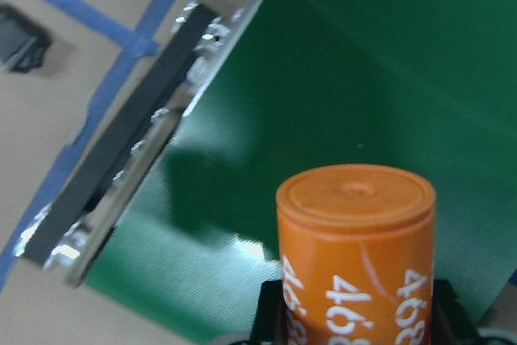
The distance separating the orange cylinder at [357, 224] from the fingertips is 0.055 metres.
